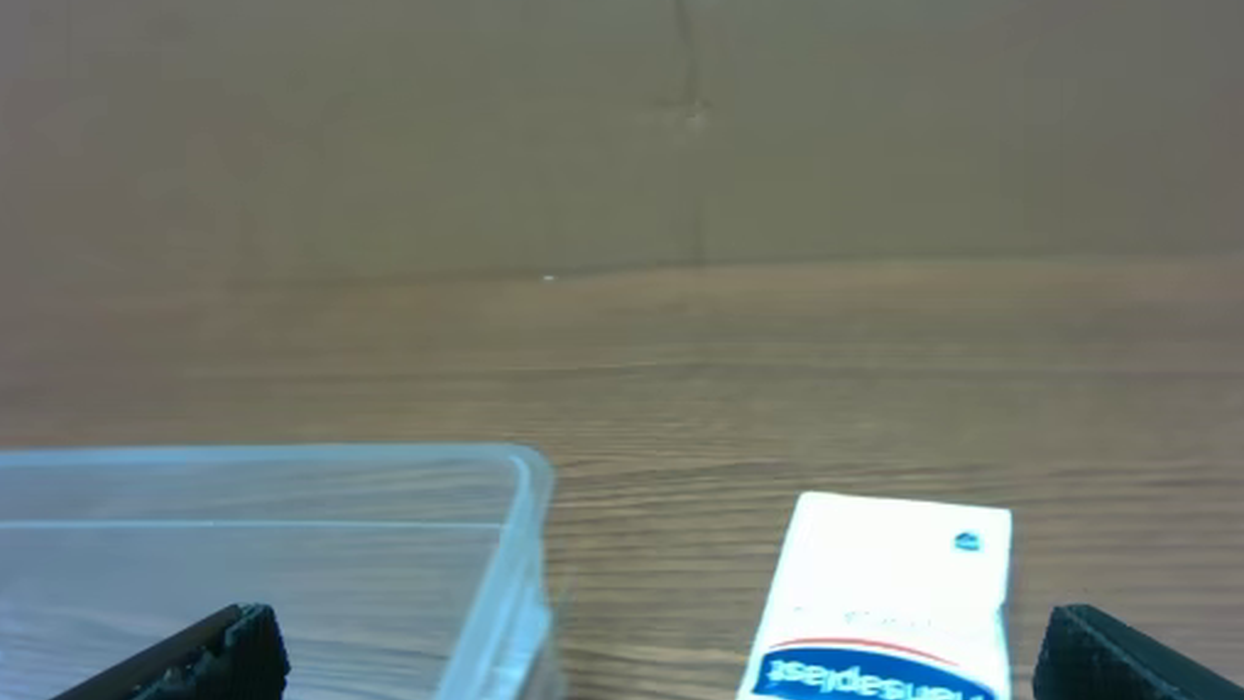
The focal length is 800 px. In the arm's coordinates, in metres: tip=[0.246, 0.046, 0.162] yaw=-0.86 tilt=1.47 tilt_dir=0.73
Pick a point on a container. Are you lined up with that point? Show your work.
Container: pixel (55, 554)
Spot straight below the gripper: below the picture
Offset right in the picture ≈ -0.268 m
Offset up in the picture ≈ 0.176 m
Picture right, in the arm's axes = (cos(yaw), sin(yaw)) = (cos(-0.86), sin(-0.86)) = (0.652, -0.758)
Picture up, in the arm's axes = (-sin(yaw), cos(yaw)) = (0.758, 0.652)
Move = offset right × picture right + offset up × picture up = -0.268 × (0.652, -0.758) + 0.176 × (0.758, 0.652) = (-0.041, 0.318) m
New position = tip + move = (0.246, 0.046) + (-0.041, 0.318) = (0.205, 0.364) m
Distance to move = √((-0.041)² + 0.318²) = 0.321 m
Lined up (within 0.02 m)? 0.321 ≥ 0.02, so no
